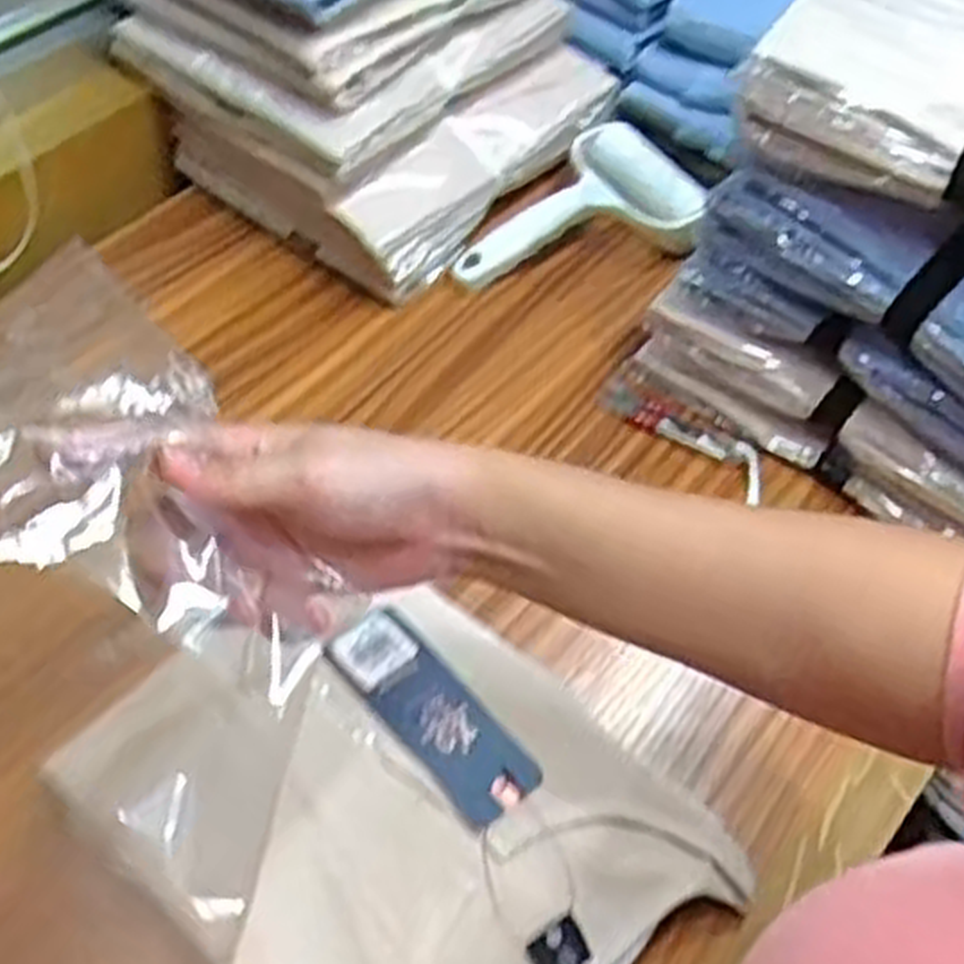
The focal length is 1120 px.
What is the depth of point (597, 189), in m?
0.768
